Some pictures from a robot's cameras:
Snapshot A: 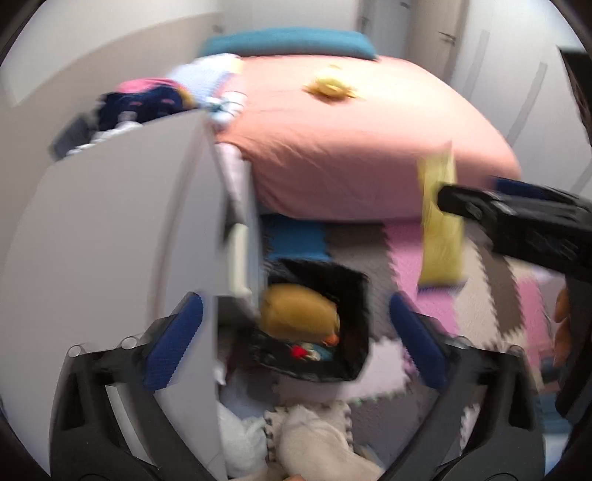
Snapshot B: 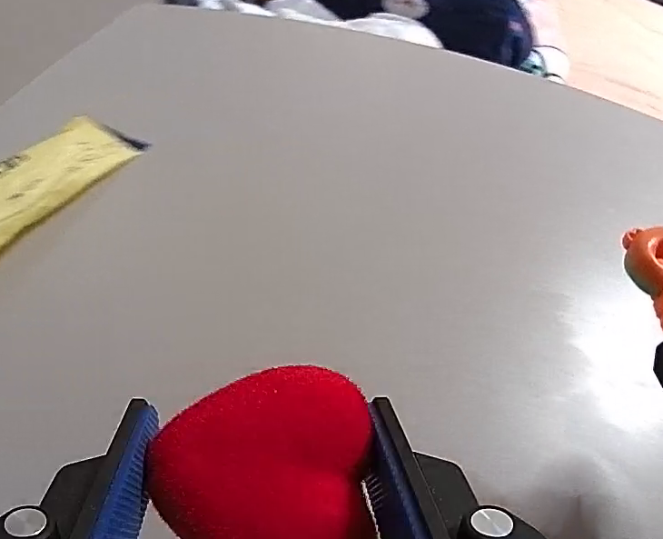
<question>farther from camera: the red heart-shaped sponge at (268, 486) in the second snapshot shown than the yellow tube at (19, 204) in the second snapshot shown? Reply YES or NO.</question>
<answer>NO</answer>
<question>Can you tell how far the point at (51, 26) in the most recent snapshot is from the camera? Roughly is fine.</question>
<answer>I'd estimate 14 inches.</answer>
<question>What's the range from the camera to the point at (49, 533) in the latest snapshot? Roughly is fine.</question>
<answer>Roughly 3 inches from the viewpoint.</answer>
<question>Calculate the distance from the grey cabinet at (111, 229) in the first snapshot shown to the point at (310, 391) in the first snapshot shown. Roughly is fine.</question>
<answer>Straight line: 32 inches.</answer>
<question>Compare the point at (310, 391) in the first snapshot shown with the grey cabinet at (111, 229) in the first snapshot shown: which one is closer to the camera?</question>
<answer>It looks like the grey cabinet at (111, 229) in the first snapshot shown is nearer.</answer>
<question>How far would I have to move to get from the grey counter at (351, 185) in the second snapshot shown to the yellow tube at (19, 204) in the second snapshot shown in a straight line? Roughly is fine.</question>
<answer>That's roughly 7 inches.</answer>
